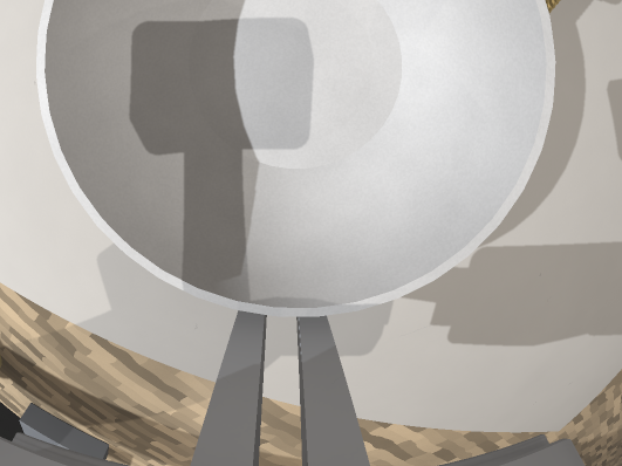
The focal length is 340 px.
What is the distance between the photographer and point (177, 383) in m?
0.160

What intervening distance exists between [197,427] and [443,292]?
16.5cm

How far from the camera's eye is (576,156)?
0.352 ft

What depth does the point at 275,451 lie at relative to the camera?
0.632ft

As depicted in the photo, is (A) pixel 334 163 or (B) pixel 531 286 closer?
(A) pixel 334 163

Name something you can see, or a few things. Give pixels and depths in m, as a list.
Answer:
- block (61,432): 0.187 m
- bowl (295,90): 0.094 m

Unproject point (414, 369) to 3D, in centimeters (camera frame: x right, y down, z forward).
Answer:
(5.2, 6.7, 15.5)

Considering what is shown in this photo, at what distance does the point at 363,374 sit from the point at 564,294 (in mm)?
110

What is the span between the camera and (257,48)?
3.45 inches

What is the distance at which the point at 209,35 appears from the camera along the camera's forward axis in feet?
0.278

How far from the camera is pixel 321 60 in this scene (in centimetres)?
9.0

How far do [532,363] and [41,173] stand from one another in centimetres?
26.5

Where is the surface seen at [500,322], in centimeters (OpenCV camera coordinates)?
(9.2, 4.3, 14.3)

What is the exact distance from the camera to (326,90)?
9.4 cm

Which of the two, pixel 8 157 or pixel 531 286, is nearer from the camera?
pixel 8 157

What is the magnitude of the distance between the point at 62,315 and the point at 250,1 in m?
0.169

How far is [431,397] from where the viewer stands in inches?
6.57
